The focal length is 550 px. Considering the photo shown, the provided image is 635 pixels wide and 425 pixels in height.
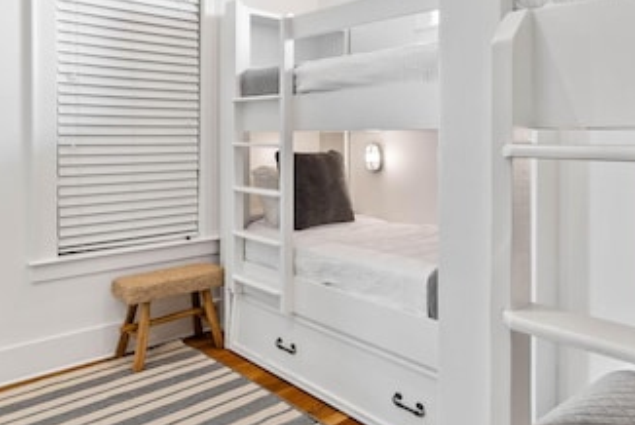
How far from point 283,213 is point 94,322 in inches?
45.1

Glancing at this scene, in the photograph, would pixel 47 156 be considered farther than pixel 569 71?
Yes

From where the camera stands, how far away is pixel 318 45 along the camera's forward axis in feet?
11.6

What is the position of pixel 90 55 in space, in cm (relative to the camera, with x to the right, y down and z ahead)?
(-114, -80, 274)

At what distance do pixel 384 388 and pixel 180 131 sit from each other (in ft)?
5.76

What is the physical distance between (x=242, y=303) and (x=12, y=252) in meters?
1.12

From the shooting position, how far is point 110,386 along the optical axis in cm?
263

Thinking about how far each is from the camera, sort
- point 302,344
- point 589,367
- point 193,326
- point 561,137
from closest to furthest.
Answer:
point 561,137 < point 589,367 < point 302,344 < point 193,326

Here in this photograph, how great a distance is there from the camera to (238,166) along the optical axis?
302 centimetres

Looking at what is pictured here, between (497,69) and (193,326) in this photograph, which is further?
(193,326)

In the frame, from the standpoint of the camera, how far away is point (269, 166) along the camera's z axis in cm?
333

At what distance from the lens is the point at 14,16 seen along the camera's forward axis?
8.24 ft

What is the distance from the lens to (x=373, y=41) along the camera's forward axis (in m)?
3.28

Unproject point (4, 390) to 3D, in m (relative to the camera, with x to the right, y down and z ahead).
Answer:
(-1.38, 0.77, 2.63)

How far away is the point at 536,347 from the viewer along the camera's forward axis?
6.06 ft

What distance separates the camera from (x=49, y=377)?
9.07 feet

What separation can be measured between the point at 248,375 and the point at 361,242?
0.84 metres

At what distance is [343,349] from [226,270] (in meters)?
0.97

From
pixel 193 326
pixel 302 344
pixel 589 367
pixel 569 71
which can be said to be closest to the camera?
pixel 569 71

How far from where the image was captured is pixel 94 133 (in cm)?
280

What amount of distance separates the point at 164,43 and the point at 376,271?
175cm

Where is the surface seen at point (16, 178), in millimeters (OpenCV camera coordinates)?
(-1395, -175, 2617)

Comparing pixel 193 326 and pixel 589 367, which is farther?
pixel 193 326
